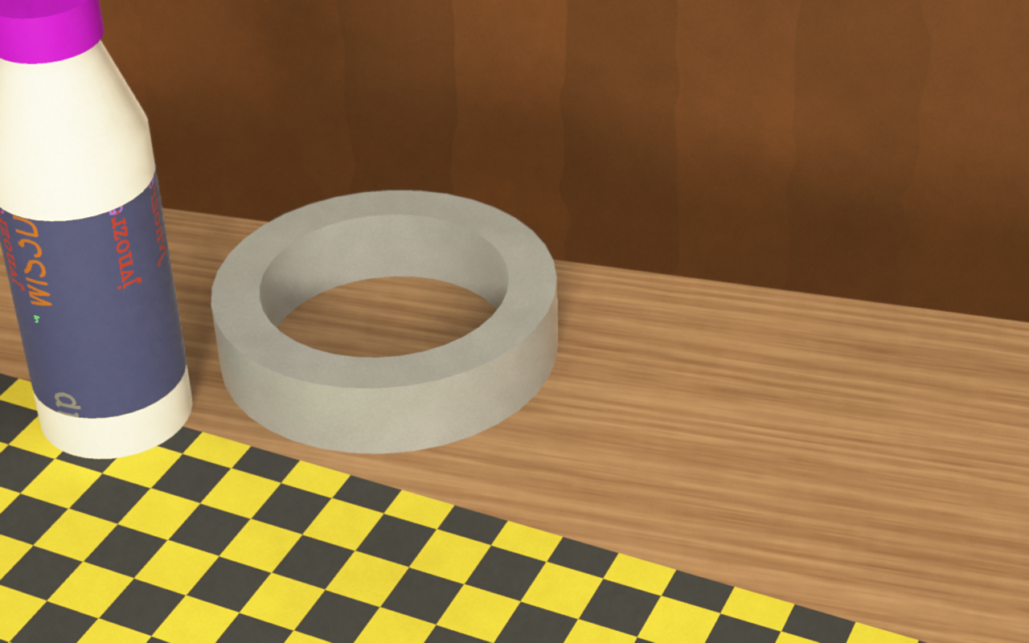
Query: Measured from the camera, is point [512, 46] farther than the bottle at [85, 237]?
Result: yes
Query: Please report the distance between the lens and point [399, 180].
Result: 95 cm
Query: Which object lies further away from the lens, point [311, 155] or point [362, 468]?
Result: point [311, 155]
